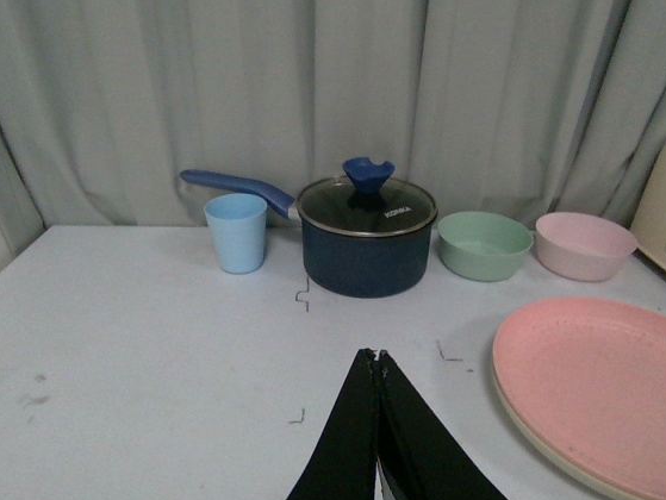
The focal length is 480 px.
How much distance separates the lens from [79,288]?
571 mm

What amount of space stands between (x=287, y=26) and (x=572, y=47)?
0.33m

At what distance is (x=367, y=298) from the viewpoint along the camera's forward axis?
0.56 meters

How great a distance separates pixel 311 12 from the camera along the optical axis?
53.8 centimetres

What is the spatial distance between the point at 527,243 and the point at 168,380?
1.480 feet

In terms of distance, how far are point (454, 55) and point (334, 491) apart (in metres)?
0.57

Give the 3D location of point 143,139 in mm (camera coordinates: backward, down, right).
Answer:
(-608, -143, -245)

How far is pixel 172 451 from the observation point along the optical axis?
379 mm

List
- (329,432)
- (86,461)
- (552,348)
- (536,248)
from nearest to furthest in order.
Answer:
1. (329,432)
2. (86,461)
3. (552,348)
4. (536,248)

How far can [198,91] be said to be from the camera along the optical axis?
0.57 meters

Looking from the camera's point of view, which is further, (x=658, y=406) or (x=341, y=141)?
(x=341, y=141)

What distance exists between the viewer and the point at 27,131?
600 mm

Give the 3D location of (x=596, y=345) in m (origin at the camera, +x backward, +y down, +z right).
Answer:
(-0.482, 0.097, 0.265)

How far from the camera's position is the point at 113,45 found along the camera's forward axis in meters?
0.54

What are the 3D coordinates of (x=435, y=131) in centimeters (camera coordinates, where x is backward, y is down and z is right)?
(-60.8, -15.0, 13.0)

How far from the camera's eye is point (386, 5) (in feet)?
1.72

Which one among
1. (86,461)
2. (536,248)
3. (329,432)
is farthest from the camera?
(536,248)

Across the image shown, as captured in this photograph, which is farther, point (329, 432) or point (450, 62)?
point (450, 62)

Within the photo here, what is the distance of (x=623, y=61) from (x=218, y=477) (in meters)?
0.61

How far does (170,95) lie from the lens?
0.58 meters

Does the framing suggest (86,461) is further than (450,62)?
No

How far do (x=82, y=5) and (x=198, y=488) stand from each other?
512 millimetres

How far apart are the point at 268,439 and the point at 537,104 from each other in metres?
0.51
